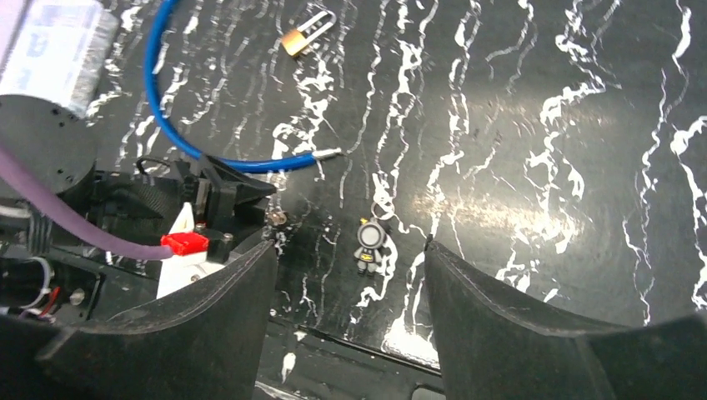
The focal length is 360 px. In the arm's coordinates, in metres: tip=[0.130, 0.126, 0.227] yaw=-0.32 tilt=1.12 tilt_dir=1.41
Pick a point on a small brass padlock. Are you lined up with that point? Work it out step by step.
Small brass padlock: at (295, 41)
Where the gripper would land if lowered vertically: (417, 270)
Offset right in the image ~ -0.132 m
Offset up in the image ~ 0.274 m
Image right, in the arm's axes = (cos(yaw), sin(yaw)) = (cos(-0.32), sin(-0.32)) = (0.949, -0.315)
Image up, in the arm's axes = (-sin(yaw), cos(yaw)) = (0.315, 0.949)
Move = offset right * image right + offset up * image up = -0.132 * (0.949, -0.315) + 0.274 * (0.315, 0.949) = (-0.039, 0.302) m
Target = tip + move = (0.130, 0.126) + (-0.039, 0.302) = (0.091, 0.428) m
Length of the move = sqrt((-0.039)**2 + 0.302**2) = 0.305 m
Lined up (within 0.02 m)? 0.305 >= 0.02, so no
